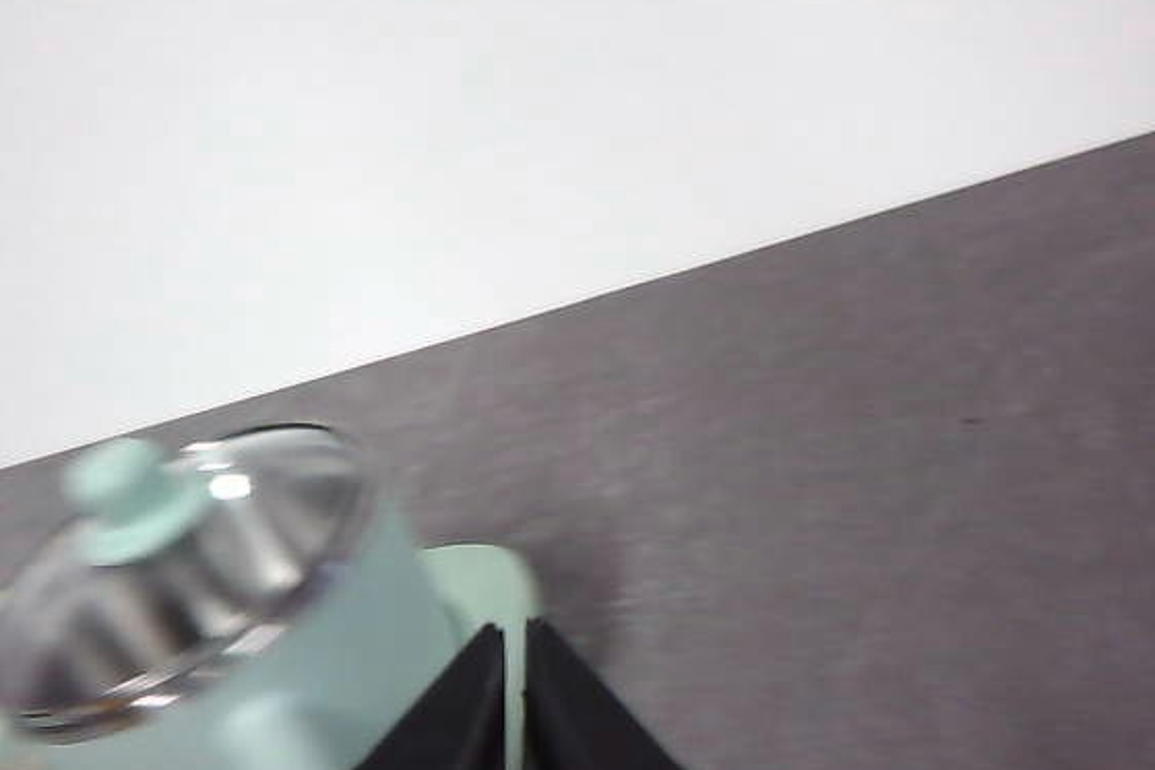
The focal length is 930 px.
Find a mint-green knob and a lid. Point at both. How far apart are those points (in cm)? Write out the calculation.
Mint-green knob: pixel (137, 504), depth ≈ 31.7 cm
Lid: pixel (193, 556), depth ≈ 33.5 cm
Gap across the image ≈ 2.4 cm
Depth gap = 33.5 - 31.7 = 1.8 cm
Total distance = sqrt(gap across the image^2 + depth gap^2) = sqrt(2.4^2 + 1.8^2) = 3.0 cm
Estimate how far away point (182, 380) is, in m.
0.894
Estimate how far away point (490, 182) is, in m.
0.740
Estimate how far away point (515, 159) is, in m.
0.726
